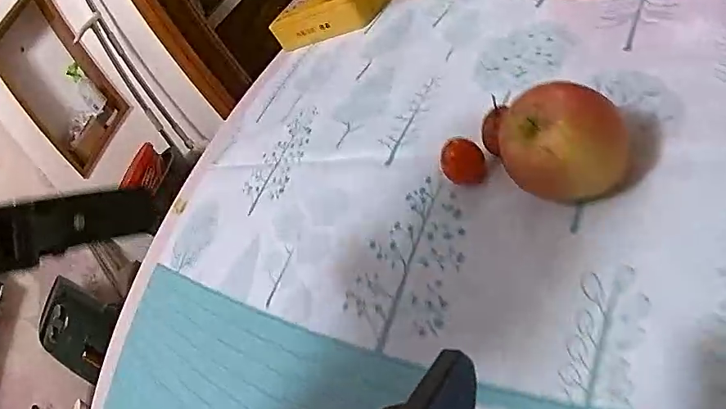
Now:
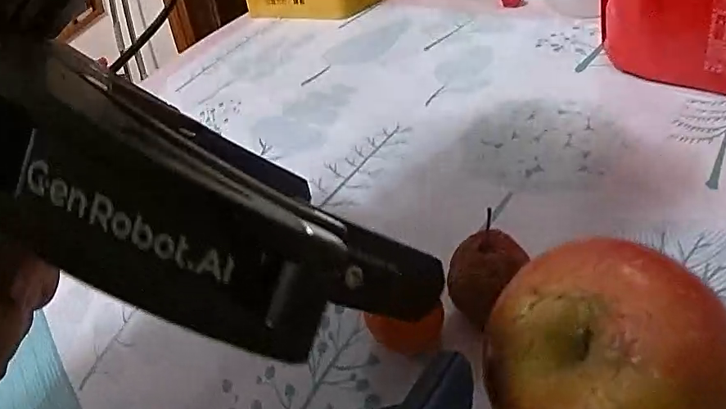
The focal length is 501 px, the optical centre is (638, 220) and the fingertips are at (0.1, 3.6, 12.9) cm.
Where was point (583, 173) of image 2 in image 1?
[550, 66]
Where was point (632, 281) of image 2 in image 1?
[553, 94]
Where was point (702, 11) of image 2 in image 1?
out of view
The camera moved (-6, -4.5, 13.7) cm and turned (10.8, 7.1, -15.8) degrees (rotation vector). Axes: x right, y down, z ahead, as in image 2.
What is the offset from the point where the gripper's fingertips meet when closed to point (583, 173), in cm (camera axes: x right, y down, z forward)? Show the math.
In image 1: (550, 66)
Lens distortion: small
Without the rotation = (550, 66) rotated by (-10.8, -7.1, 15.8) degrees = (522, 135)
Shift in x = 522 - 583 = -61 px
Pixels from centre = 522 - 638 = -116 px
Depth = (focal length · move right - pixels from centre · move ahead) / shift = (501 · (-6) - (-116) · 13.7) / (-61) = (-3006 - (-1589.2)) / (-61) = -1416.8 / (-61) = 23.2 cm
Right of the camera = (x - centre x) · depth / focal length = (583 - 638) · 23.2 / 501 = -2.5 cm
Down from the camera = (y - centre y) · depth / focal length = (173 - 220) · 23.2 / 501 = -2.2 cm
Offset = (right, down, depth) - fingertips = (-2.5, -2.2, 23.2) - (0.1, 3.6, 12.9) = (-2.6, -5.8, 10.3) cm
Would the fingertips close on that exact spot? no
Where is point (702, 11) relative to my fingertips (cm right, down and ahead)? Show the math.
In image 1: out of view, so can't triangulate
Depth ≈ 24.8 cm
Right of the camera ≈ 3.4 cm
Down from the camera ≈ -11.1 cm
Offset = (right, down, depth) - fingertips = (3.4, -11.1, 24.8) - (0.1, 3.6, 12.9) = (3.3, -14.7, 11.9) cm
Would the fingertips close on that exact spot? no
